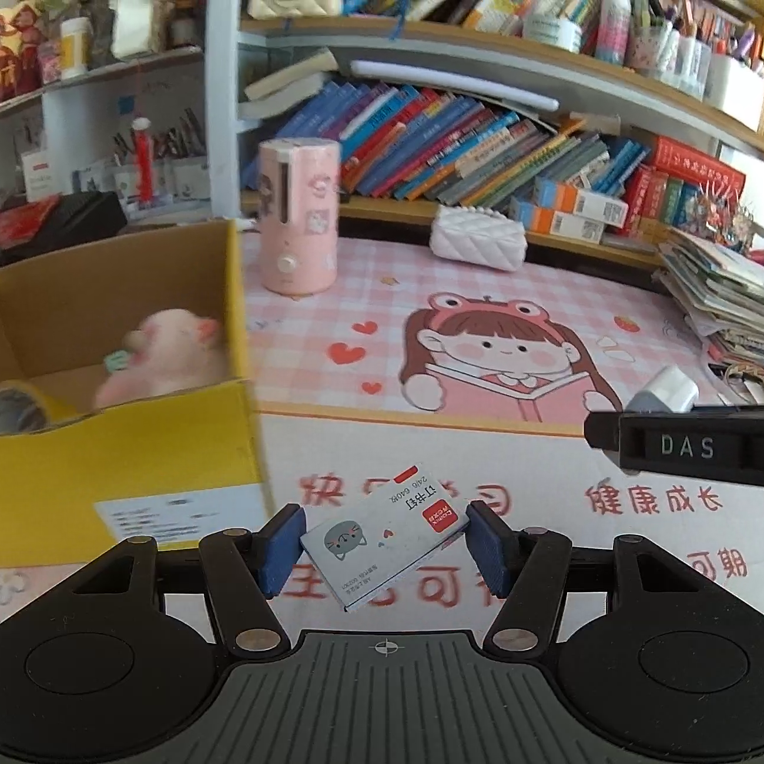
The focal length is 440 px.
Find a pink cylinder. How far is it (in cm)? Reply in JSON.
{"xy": [299, 217], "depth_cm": 39.5}
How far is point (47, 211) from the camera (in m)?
0.528
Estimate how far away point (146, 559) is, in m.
0.081
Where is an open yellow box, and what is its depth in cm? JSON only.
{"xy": [93, 458], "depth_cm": 16.0}
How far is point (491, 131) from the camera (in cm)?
54.9
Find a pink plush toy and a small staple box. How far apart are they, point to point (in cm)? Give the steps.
Pink plush toy: at (170, 359), depth ≈ 21.6 cm
Small staple box: at (386, 538), depth ≈ 13.4 cm
Difference across the image ≈ 13.5 cm
Depth difference = 21.6 − 13.4 = 8.2 cm
Distance = √(difference across the image² + depth difference²) = √(13.5² + 8.2²) = 15.8 cm
